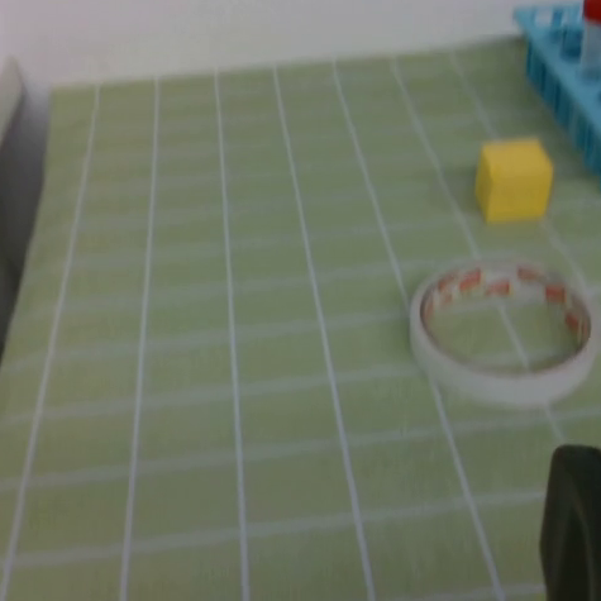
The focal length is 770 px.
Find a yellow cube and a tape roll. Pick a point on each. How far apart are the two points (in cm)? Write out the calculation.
Yellow cube: at (515, 171), depth: about 46.4 cm
Tape roll: at (486, 278), depth: about 42.9 cm
Offset across the image: about 7.0 cm
Depth offset = 46.4 - 42.9 = 3.5 cm
Total distance = sqrt(offset across the image^2 + depth offset^2) = sqrt(7.0^2 + 3.5^2) = 7.8 cm
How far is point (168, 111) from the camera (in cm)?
62.9
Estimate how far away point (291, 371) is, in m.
0.40
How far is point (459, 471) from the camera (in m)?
0.35
